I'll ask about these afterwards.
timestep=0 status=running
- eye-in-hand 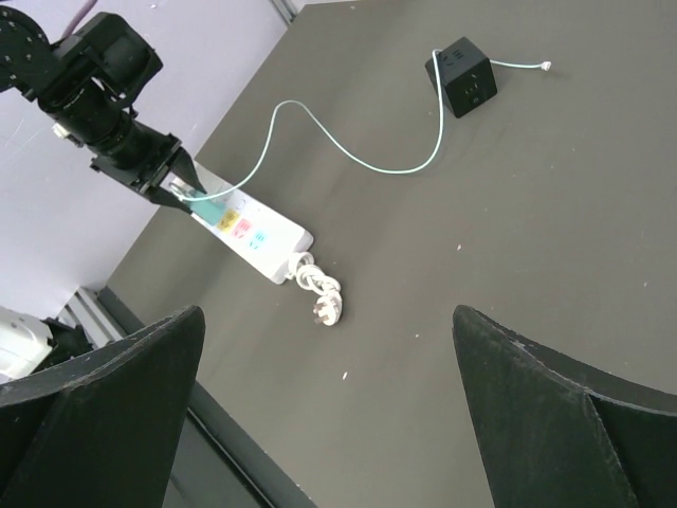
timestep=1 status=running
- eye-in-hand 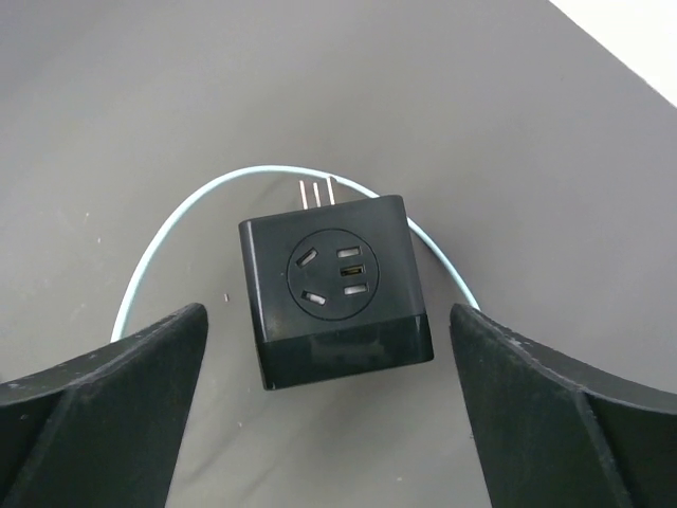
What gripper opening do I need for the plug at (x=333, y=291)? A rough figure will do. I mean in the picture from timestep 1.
2 in
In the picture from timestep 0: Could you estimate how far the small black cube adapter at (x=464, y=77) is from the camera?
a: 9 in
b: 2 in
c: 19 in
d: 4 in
c
